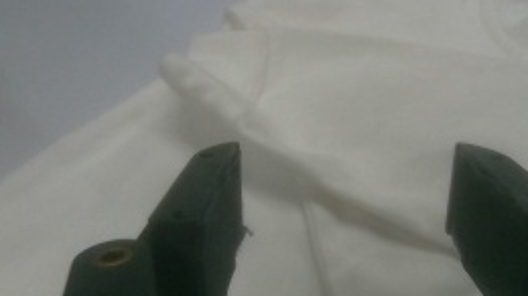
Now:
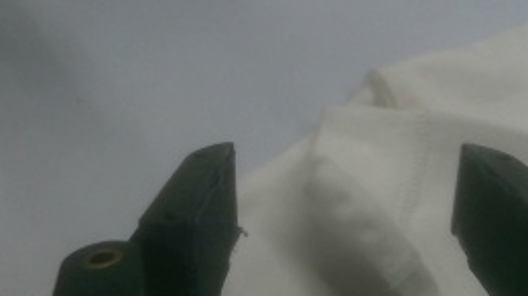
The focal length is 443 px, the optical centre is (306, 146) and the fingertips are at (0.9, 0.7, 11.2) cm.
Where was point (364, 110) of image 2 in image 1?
[221, 34]
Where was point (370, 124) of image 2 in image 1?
[226, 43]
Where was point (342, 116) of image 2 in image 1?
[204, 41]
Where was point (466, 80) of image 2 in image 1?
[300, 6]
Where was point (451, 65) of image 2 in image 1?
out of view
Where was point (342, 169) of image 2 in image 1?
[203, 71]
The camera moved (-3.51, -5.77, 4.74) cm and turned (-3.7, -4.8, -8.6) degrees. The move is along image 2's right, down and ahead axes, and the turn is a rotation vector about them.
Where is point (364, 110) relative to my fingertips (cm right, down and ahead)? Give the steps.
Match in image 1: (221, 34)
Lens distortion: small
Corrected for the turn = (221, 34) rotated by (3.7, 4.8, 8.6) degrees = (277, -4)
Parallax in y = -4 − 110 = -114 px
Pixels from centre = -4 − 146 = -150 px
Depth = (focal length × move down − pixels from centre × move ahead) / parallax = (443 × (-5.77) − (-150) × 4.74) / (-114) = (-2556.11 − (-711)) / (-114) = -1845.11 / (-114) = 16.2 cm
Right of the camera = (x − centre x) × depth / focal length = (364 − 306) × 16.2 / 443 = 2.1 cm
Down from the camera = (y − centre y) × depth / focal length = (110 − 146) × 16.2 / 443 = -1.3 cm
From the fingertips = (right, down, depth) − fingertips = (2.1, -1.3, 16.2) − (0.9, 0.7, 11.2) = (1.2, -2.0, 5.0) cm
Between the fingers? no
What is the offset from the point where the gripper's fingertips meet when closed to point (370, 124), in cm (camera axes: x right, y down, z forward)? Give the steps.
Match in image 1: (226, 43)
Lens distortion: small
Corrected for the turn = (226, 43) rotated by (3.7, 4.8, 8.6) degrees = (281, 5)
Parallax in y = 5 − 124 = -119 px
Pixels from centre = 5 − 146 = -141 px
Depth = (focal length × move down − pixels from centre × move ahead) / parallax = (443 × (-5.77) − (-141) × 4.74) / (-119) = (-2556.11 − (-668.34)) / (-119) = -1887.77 / (-119) = 15.9 cm
Right of the camera = (x − centre x) × depth / focal length = (370 − 306) × 15.9 / 443 = 2.3 cm
Down from the camera = (y − centre y) × depth / focal length = (124 − 146) × 15.9 / 443 = -0.8 cm
From the fingertips = (right, down, depth) − fingertips = (2.3, -0.8, 15.9) − (0.9, 0.7, 11.2) = (1.4, -1.5, 4.7) cm
Between the fingers? no
